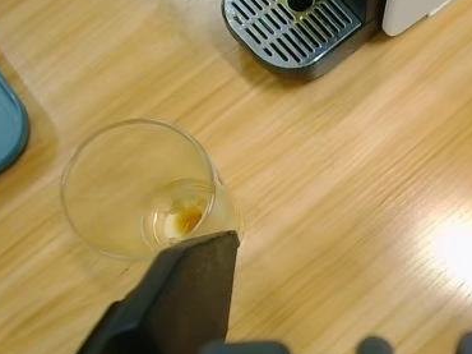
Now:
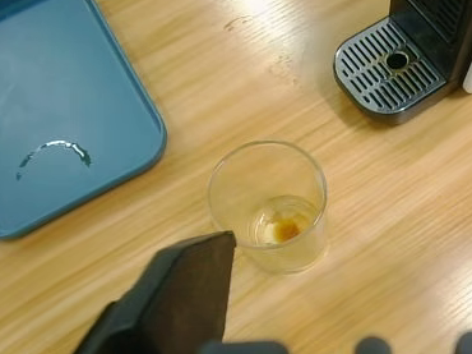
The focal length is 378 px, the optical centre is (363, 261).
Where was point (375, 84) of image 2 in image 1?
[277, 33]
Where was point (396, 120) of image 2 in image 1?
[310, 75]
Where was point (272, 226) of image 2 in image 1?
[172, 218]
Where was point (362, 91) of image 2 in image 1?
[262, 42]
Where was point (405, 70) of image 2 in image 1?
[311, 13]
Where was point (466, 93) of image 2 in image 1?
[388, 37]
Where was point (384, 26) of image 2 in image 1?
out of view
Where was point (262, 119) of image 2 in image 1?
[146, 86]
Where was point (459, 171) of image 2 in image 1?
[388, 131]
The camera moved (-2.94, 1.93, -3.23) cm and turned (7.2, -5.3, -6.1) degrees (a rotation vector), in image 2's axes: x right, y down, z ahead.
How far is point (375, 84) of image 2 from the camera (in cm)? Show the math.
Same point in image 1: (277, 33)
Lens distortion: small
Corrected for the turn = (277, 33) rotated by (-7.2, 5.3, 6.1) degrees = (338, 91)
Parallax in x = 338 - 375 = -37 px
Pixels from centre = 338 - 363 = -25 px
Depth = (focal length · move right - pixels from centre · move ahead) / parallax = (378 · (-2.94) - (-25) · (-3.23)) / (-37) = (-1111.32 - 80.75) / (-37) = -1192.07 / (-37) = 32.2 cm
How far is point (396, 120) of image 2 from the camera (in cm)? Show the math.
Same point in image 1: (310, 75)
Lens distortion: small
Corrected for the turn = (310, 75) rotated by (-7.2, 5.3, 6.1) degrees = (363, 129)
Parallax in x = 363 - 396 = -33 px
Pixels from centre = 363 - 363 = 0 px
Depth = (focal length · move right - pixels from centre · move ahead) / parallax = (378 · (-2.94) - 0 · (-3.23)) / (-33) = (-1111.32 - 0) / (-33) = -1111.32 / (-33) = 33.7 cm
